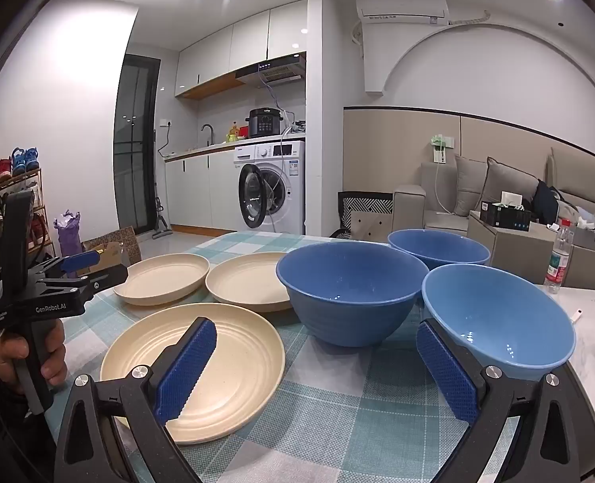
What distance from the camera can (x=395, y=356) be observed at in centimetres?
22.5

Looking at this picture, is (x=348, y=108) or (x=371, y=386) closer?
(x=371, y=386)

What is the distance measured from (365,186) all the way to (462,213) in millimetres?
885

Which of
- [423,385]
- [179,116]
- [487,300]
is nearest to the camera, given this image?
[423,385]

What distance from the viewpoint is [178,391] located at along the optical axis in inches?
2.65

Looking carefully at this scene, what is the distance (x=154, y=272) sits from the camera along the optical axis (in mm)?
439

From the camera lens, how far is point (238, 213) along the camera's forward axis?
2.147m

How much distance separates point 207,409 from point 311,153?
5.533 ft

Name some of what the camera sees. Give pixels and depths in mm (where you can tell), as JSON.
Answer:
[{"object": "water bottle", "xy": [557, 259]}, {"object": "lighter bowl", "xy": [500, 319], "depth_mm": 189}, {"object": "dark bowl", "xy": [349, 291], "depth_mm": 315}]

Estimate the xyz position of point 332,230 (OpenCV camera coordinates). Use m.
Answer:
(0.289, -0.090, 2.018)

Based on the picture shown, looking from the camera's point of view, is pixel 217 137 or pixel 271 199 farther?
pixel 217 137

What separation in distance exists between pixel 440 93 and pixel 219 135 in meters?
2.403

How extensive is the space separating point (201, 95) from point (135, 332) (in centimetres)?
312.5

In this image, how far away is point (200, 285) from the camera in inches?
15.66

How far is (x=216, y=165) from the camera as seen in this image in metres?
2.121

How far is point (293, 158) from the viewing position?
5.501ft

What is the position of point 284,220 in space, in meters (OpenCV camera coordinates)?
(-0.101, -0.162, 1.846)

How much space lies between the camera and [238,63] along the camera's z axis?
1868 millimetres
